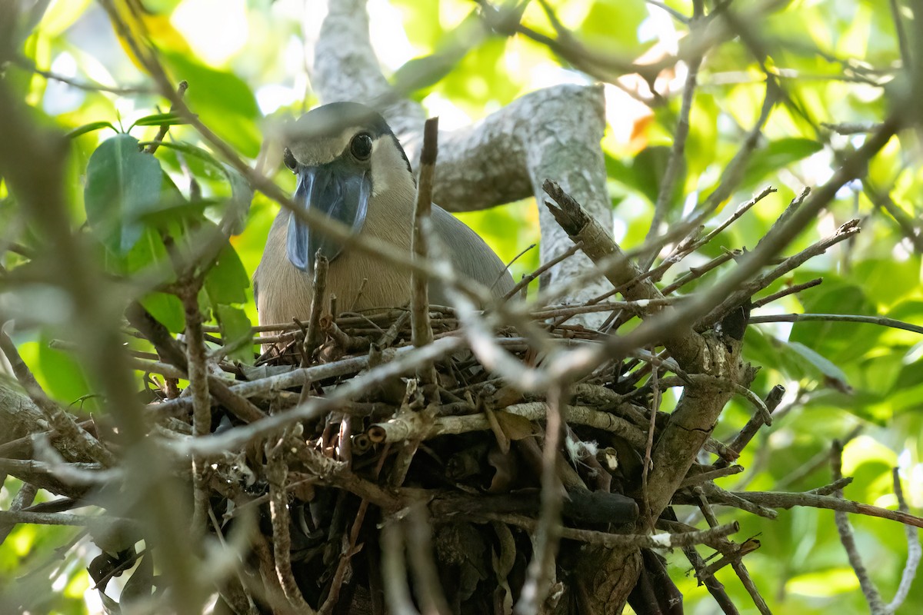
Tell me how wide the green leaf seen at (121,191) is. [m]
0.042
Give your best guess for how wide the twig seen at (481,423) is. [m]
0.011
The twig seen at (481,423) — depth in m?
0.768
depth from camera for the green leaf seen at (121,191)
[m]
0.778
